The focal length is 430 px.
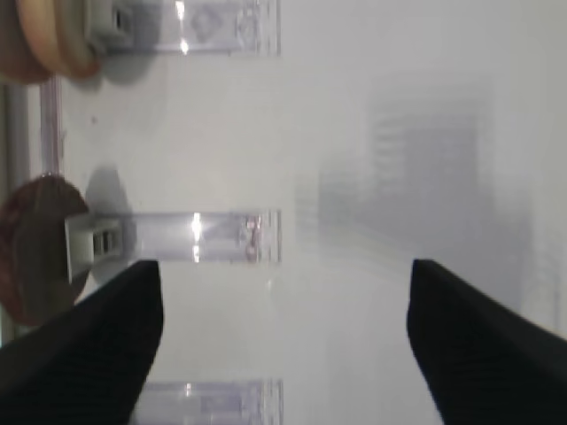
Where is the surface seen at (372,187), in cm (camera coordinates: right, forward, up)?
(6.3, 31.7, 0.9)

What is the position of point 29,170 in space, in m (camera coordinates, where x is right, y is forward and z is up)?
(-0.192, 0.327, 0.021)

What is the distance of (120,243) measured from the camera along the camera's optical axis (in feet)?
1.067

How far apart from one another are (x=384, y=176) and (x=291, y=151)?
0.070 m

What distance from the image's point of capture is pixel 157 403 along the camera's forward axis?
33.6 centimetres

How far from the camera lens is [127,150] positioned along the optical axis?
0.322 metres

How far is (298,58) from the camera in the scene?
1.021ft

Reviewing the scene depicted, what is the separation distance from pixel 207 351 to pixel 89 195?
148 millimetres

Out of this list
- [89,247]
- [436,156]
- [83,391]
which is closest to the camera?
[83,391]

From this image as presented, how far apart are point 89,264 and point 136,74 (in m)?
0.139

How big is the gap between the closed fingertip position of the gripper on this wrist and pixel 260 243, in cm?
20.2

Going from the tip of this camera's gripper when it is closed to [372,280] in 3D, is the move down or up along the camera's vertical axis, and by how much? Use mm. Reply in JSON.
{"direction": "down", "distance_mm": 36}

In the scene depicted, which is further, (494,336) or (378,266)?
(378,266)

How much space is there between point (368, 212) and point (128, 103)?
19.4 centimetres

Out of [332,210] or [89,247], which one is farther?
[332,210]

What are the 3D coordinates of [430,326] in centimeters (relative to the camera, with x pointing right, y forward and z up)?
(3.5, 10.6, -3.1)

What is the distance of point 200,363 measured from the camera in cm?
33.3

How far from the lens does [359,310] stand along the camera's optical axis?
32.5 cm

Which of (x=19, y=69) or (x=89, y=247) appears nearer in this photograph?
(x=19, y=69)

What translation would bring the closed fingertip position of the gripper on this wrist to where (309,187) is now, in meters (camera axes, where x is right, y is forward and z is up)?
(0.018, 0.196, 0.034)

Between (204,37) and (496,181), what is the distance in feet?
0.770

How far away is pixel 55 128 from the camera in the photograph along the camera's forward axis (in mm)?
323

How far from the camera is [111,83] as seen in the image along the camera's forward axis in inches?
12.54

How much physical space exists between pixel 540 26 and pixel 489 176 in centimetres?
10.9

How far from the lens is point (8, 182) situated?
32.7 centimetres

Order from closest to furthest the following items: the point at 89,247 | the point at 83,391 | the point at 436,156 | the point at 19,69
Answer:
the point at 83,391
the point at 19,69
the point at 89,247
the point at 436,156

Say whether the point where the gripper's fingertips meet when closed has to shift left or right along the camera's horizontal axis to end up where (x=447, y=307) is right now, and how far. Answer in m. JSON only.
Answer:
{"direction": "right", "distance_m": 0.036}
